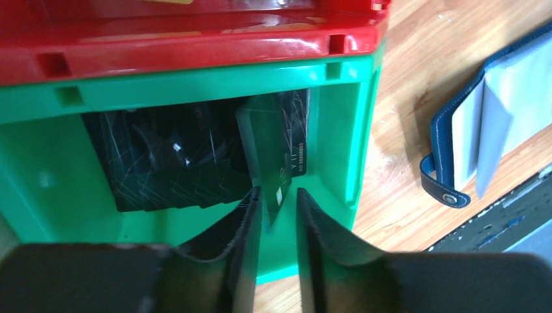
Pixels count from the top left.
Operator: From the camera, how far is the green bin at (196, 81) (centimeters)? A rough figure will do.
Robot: 9 centimeters
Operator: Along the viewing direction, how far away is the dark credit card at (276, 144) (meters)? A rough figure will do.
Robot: 0.16 meters
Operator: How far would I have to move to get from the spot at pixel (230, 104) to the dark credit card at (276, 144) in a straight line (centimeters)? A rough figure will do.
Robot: 4 centimeters
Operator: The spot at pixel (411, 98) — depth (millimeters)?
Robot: 225 millimeters
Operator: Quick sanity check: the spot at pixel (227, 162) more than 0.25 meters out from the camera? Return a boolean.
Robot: False
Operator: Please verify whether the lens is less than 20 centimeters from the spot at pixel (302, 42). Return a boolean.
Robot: True
